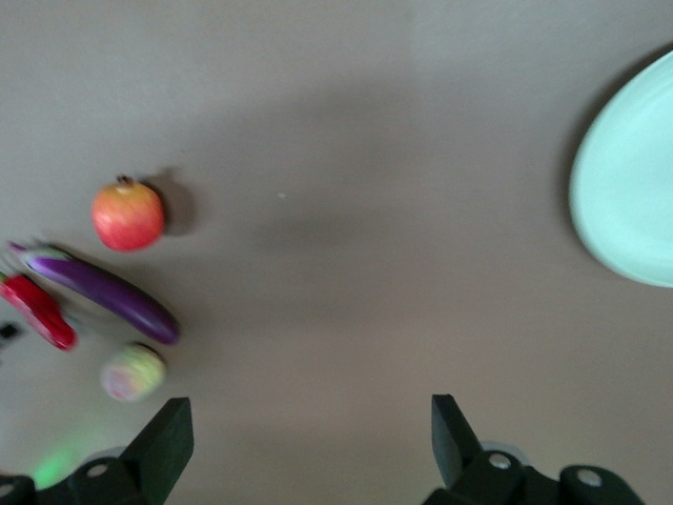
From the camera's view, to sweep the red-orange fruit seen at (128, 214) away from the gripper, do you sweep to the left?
yes
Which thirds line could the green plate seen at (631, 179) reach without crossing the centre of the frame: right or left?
right
